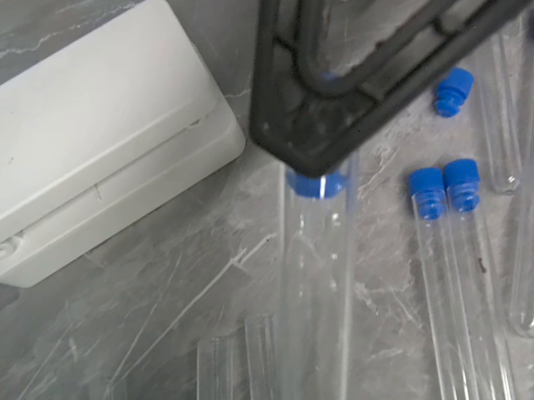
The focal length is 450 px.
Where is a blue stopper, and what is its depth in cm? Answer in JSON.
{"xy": [461, 171], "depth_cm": 20.6}
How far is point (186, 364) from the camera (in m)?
0.21
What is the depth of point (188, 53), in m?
0.20
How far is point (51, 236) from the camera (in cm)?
21.4
